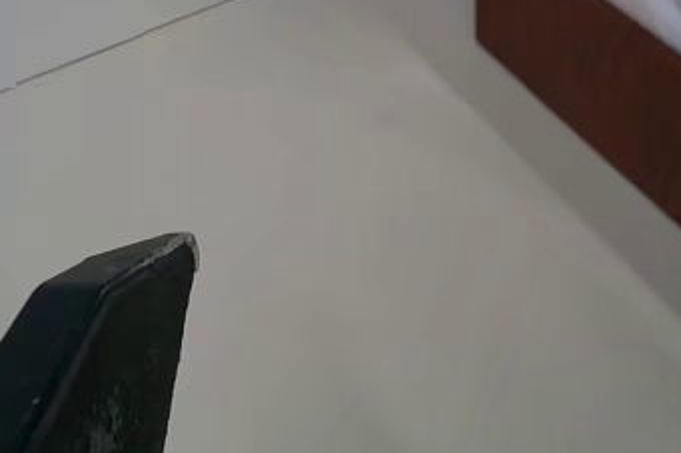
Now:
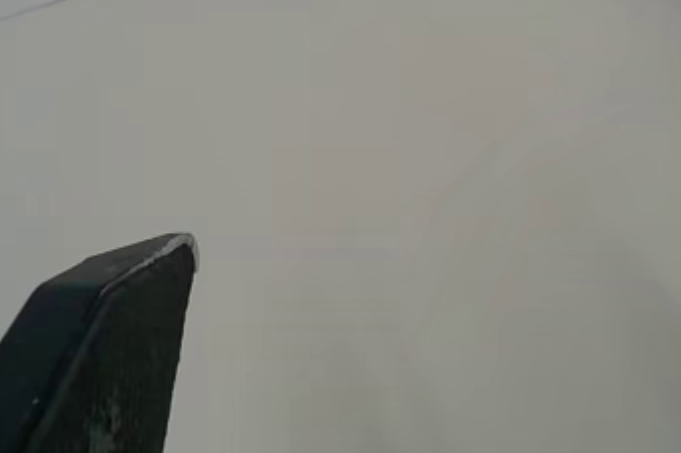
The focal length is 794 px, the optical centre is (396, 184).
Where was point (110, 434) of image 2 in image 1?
on the gripper
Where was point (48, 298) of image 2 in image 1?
on the gripper
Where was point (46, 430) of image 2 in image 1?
on the gripper
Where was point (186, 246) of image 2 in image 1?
on the gripper
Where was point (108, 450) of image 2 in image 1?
on the gripper
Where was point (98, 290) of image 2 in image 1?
on the gripper
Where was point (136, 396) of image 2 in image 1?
on the gripper
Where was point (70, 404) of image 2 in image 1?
on the gripper
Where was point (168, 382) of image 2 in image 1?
on the gripper
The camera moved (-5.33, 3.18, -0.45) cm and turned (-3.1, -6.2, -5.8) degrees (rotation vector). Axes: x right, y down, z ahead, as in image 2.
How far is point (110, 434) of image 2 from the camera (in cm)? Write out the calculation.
In image 1: it moves with the camera, so can't triangulate
Estimated depth ≈ 7.2 cm
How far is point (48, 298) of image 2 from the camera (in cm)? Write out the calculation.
In image 1: it moves with the camera, so can't triangulate
Estimated depth ≈ 7.3 cm
